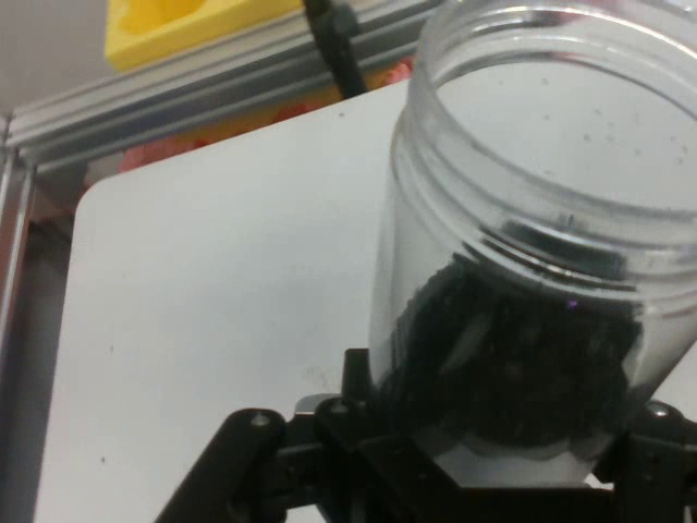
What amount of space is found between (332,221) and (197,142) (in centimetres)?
32.0

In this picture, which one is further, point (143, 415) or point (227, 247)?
point (227, 247)

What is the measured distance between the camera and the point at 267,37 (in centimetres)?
67.3

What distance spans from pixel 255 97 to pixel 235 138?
16.0 centimetres

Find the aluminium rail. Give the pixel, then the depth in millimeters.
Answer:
(217, 93), 687 millimeters

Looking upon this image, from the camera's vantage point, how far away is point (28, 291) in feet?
2.357

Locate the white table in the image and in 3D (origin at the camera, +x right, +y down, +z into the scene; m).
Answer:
(217,328), at (-0.092, 0.048, 0.464)

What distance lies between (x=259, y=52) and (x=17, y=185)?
31.0cm

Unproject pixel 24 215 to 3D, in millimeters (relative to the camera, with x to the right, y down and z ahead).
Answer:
(-353, -50, 725)

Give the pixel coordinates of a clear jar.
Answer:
(533, 217)

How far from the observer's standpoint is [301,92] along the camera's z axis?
697 mm

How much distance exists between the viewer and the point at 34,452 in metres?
0.632

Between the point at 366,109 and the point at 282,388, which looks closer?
the point at 282,388

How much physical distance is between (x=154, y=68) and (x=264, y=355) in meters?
0.400

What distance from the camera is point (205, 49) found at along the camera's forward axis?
69.2cm

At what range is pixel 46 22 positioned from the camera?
0.943m

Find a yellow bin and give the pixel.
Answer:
(174,27)

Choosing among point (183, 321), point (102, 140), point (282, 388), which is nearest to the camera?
point (282, 388)

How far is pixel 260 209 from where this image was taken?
1.664ft

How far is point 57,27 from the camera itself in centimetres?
95.6

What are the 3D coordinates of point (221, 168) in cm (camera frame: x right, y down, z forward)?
(-10.4, -7.6, 54.2)
